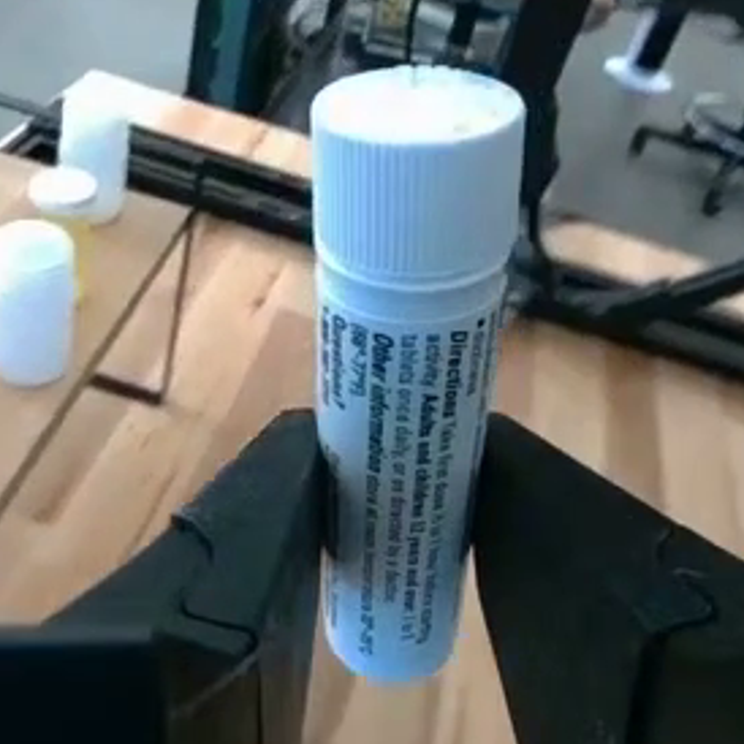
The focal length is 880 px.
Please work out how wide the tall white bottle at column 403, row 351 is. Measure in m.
Approx. 0.018 m.

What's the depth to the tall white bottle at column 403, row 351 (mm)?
Approx. 85 mm.

